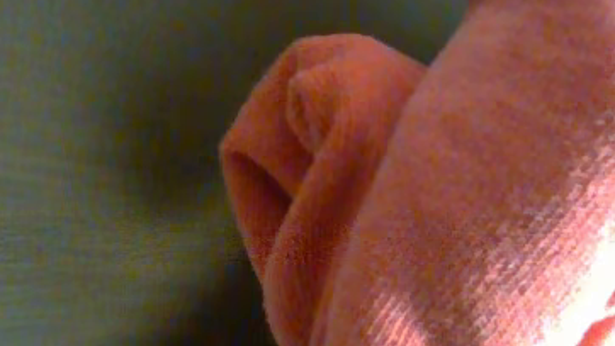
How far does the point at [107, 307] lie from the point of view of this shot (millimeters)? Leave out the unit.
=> 116
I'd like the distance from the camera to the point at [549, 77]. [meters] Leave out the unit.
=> 0.083
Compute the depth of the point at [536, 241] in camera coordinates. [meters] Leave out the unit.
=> 0.077
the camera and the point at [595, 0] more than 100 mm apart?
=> nope
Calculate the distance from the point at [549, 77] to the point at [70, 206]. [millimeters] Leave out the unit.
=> 88
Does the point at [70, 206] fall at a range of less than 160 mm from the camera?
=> yep
